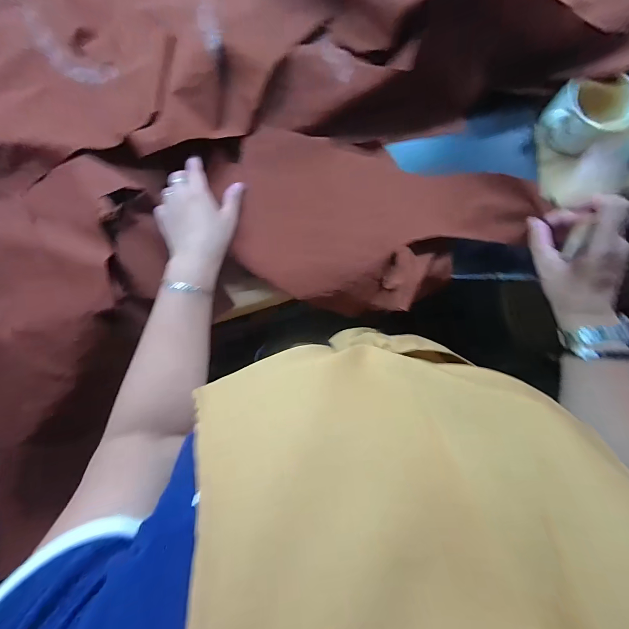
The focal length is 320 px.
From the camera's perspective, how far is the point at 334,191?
41.8cm

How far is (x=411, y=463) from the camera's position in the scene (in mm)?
179

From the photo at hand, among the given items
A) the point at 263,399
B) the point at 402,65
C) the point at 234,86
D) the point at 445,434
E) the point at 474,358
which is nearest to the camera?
the point at 445,434

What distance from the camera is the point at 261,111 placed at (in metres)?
0.42

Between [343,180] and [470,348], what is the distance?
549mm

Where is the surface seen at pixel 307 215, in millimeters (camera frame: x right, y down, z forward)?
(-9, -130, 417)

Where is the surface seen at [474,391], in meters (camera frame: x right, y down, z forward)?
(0.103, 0.049, 0.212)

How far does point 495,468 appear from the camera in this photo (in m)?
0.17

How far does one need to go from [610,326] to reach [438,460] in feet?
0.95

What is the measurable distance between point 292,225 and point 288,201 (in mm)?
32

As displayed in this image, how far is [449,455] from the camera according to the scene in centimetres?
18.2

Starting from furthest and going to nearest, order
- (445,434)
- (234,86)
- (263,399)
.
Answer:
(234,86) > (263,399) > (445,434)

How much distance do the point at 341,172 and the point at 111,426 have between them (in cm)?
38.6

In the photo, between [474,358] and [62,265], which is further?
[474,358]

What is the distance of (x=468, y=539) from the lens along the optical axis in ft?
0.49

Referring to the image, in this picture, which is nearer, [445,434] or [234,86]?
[445,434]

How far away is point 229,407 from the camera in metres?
0.21

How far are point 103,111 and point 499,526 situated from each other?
21.13 inches

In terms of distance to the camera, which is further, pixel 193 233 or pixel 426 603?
pixel 193 233

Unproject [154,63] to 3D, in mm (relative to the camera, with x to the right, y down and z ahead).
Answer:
(-201, -317, 394)

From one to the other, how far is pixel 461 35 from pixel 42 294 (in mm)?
595

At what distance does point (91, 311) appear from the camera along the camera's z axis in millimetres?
378

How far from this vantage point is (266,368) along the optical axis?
24.3 cm
